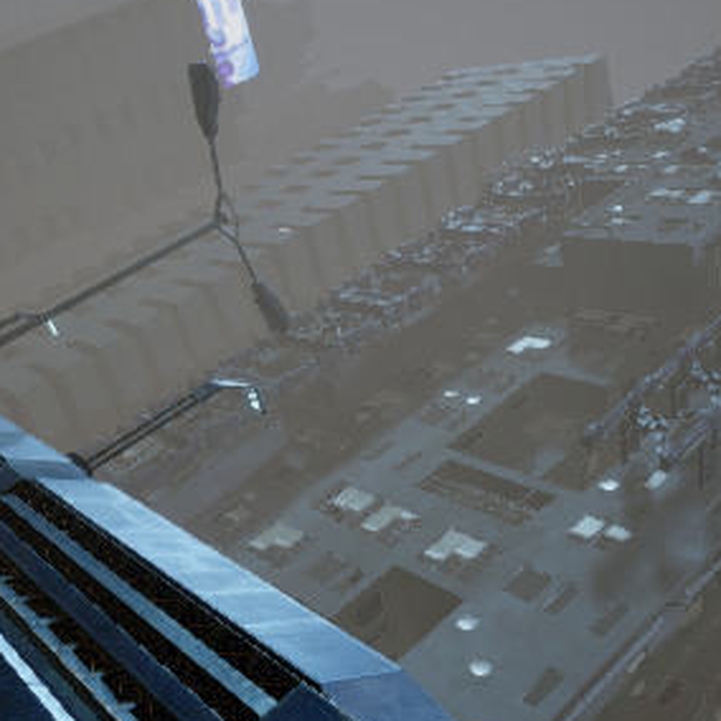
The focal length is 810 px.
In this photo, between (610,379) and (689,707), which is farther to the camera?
(610,379)

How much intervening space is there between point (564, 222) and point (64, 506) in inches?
1573

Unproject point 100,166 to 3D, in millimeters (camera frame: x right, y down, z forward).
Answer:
(-25562, -18389, 80763)

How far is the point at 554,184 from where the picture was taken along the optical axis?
4718cm

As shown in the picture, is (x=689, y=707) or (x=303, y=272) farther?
(x=303, y=272)

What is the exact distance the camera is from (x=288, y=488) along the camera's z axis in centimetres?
3214

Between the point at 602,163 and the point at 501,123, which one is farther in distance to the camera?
the point at 501,123

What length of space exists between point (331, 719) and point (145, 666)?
1.64m

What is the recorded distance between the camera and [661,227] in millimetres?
37972

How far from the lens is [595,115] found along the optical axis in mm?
80612

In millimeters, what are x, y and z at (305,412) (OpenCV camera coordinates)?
(-2634, 2490, 37405)

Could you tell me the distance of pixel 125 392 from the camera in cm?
5164

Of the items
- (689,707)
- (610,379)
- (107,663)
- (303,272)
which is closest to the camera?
(107,663)

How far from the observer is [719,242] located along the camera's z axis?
37.0m

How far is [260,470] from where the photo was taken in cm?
3360

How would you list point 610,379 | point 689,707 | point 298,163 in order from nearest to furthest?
point 689,707, point 610,379, point 298,163

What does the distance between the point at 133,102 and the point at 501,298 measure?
177 feet

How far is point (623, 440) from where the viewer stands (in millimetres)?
28326

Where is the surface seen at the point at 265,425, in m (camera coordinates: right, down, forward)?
(-4.08, 2.77, 33.80)

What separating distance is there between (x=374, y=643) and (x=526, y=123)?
56644mm

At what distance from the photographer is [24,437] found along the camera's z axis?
10.9 metres

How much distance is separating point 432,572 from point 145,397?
104 feet

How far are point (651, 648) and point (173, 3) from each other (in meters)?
78.6
